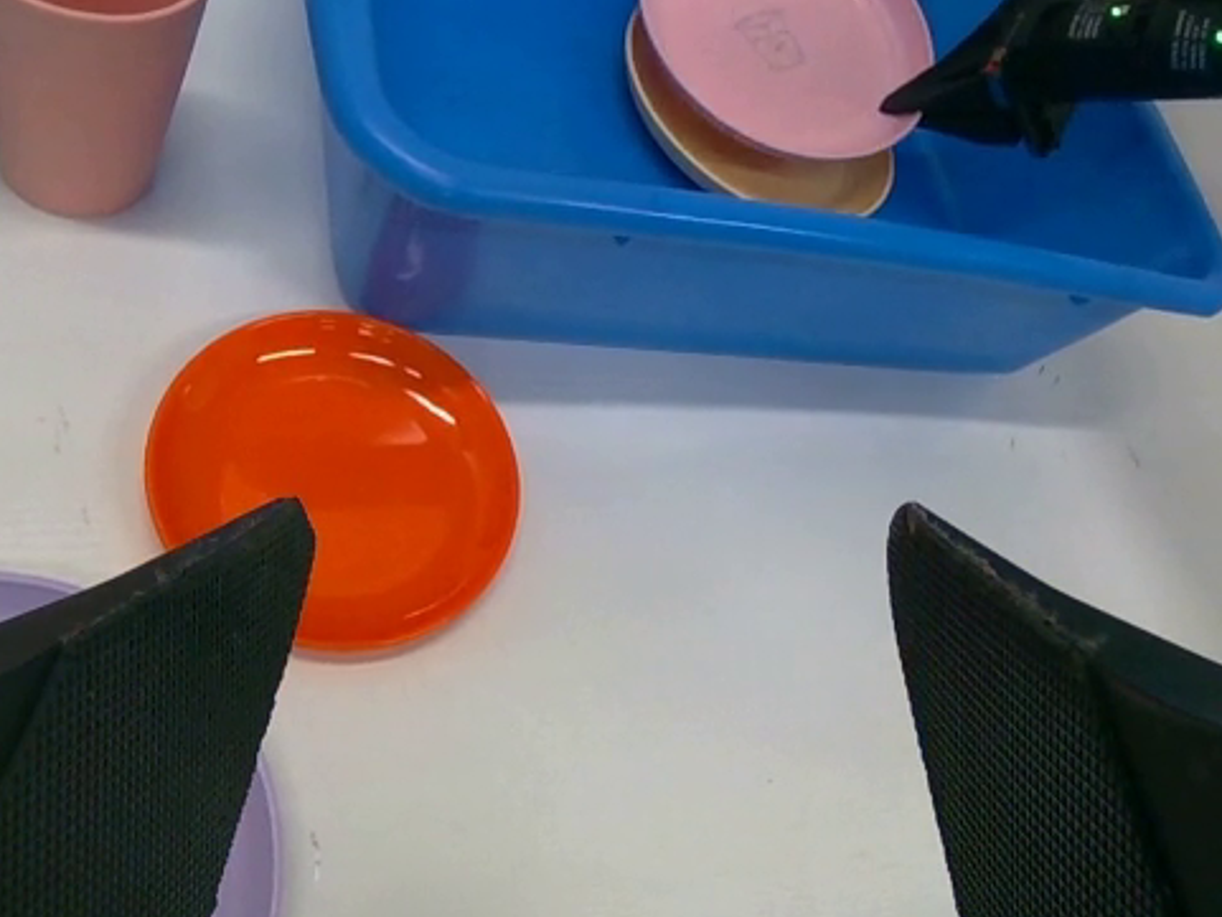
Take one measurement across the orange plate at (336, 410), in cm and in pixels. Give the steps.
True size ≈ 15.0 cm
Opposite edges: (190, 363), (487, 584)
Apparent size = √((487 - 190)² + (584 - 363)²) = 370 px
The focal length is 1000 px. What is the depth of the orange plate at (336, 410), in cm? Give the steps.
Depth = focal length × true size / apparent size = 1000 × 15.0 / 370 = 40.5 cm
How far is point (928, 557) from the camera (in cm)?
12.6
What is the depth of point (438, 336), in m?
0.476
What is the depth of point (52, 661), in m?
0.085
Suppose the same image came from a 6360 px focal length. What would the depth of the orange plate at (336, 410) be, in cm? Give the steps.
Depth = focal length × true size / apparent size = 6360 × 15.0 / 370 = 257.8 cm
